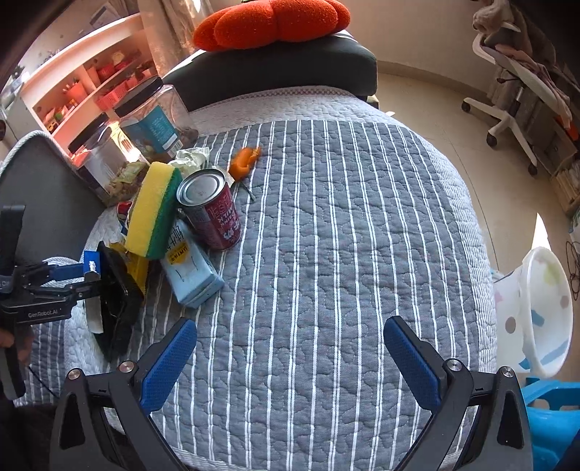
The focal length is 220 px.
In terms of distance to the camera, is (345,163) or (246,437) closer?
(246,437)

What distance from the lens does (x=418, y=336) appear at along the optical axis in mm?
190

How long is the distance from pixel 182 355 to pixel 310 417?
0.503 ft

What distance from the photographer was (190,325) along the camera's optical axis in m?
0.102

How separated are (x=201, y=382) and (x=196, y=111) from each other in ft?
1.798

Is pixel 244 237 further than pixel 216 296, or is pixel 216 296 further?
pixel 244 237

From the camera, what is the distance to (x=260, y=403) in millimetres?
183

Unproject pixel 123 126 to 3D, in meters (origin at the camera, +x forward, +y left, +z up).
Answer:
(0.246, 0.280, 0.213)

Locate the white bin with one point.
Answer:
[539, 311]

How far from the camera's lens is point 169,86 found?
245 mm

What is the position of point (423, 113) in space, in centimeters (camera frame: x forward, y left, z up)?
(76.8, -63.0, 67.1)

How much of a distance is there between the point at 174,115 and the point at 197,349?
35.6cm

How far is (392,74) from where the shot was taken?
0.975m

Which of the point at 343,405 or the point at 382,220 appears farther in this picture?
the point at 382,220

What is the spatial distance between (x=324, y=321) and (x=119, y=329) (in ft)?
0.742

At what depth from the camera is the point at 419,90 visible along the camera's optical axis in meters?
0.876

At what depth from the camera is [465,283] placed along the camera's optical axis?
203 millimetres

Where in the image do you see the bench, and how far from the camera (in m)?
[344,235], 0.246 m

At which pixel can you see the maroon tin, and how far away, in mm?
(213,214), 200 mm

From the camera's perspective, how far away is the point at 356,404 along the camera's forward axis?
0.569 ft
